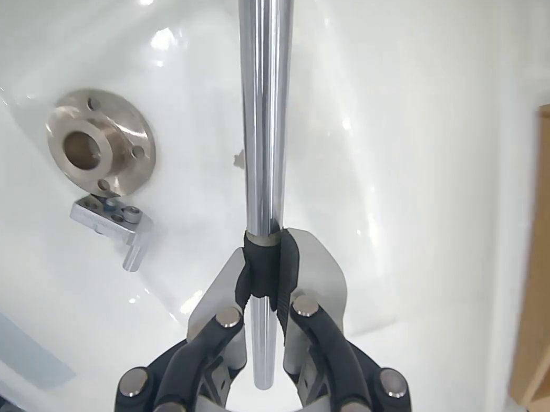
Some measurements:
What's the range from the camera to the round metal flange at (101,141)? 13.4 cm from the camera.
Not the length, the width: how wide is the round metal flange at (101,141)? That'd be about 6.3 cm.
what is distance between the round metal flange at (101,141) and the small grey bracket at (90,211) They're about 4.4 cm apart.
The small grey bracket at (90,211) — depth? It's 15.0 cm away.
